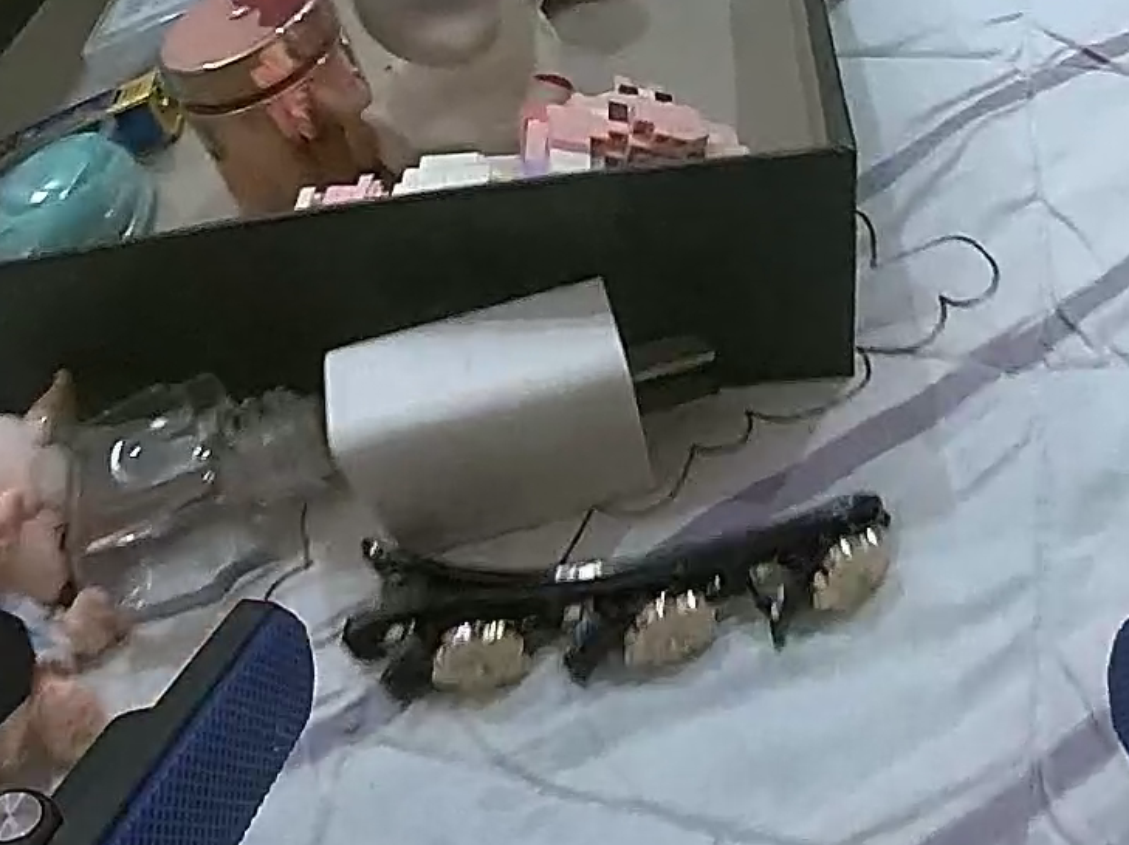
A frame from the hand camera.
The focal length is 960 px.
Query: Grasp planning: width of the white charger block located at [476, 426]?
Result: About 49 mm.
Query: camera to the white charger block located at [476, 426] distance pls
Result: About 143 mm.
